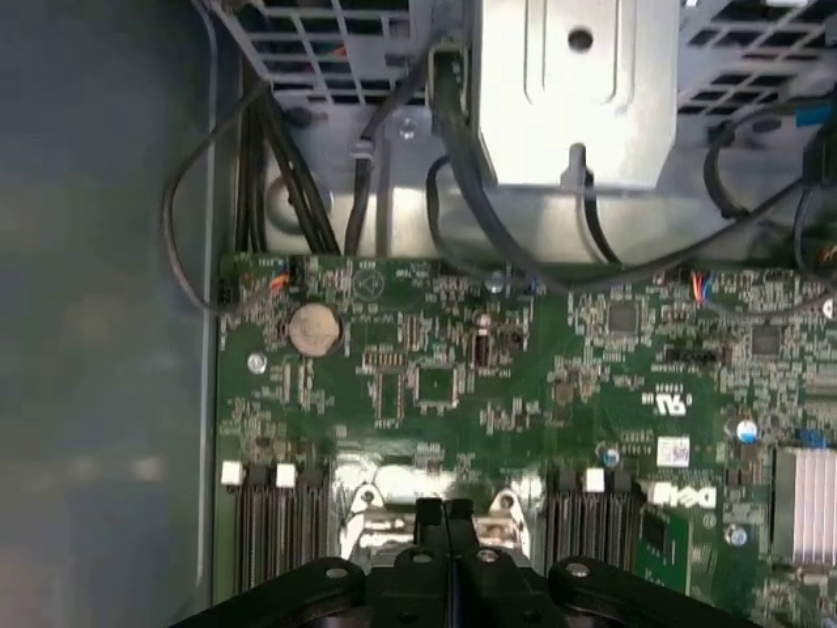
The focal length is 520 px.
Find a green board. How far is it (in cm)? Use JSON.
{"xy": [432, 385], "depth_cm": 20.8}
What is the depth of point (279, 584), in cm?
9.9
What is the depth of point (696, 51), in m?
0.161
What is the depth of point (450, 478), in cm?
20.7
